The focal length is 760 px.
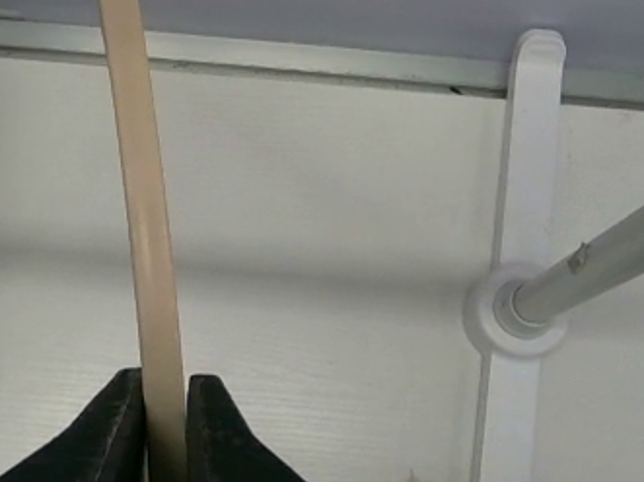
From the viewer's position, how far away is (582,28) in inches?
20.34

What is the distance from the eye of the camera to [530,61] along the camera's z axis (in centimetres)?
52.2

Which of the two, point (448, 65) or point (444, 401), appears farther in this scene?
point (448, 65)

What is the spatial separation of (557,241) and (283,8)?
0.233 metres

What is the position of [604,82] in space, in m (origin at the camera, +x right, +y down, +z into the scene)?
(0.186, -0.105, 0.554)

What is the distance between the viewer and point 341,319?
19.19 inches

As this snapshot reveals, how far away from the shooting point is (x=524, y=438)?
0.461 meters

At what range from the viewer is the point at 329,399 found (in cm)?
47.2

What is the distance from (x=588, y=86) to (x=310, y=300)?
240 millimetres

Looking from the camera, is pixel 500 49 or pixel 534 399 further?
pixel 500 49

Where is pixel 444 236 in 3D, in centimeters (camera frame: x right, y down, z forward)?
(7.7, -0.2, 51.0)

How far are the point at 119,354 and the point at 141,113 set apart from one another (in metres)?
0.360

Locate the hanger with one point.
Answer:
(141,208)

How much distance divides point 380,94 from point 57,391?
0.291 meters

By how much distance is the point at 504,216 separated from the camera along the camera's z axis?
1.636 feet

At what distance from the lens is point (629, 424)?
48.6 centimetres

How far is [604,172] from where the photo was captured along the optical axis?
0.533 metres
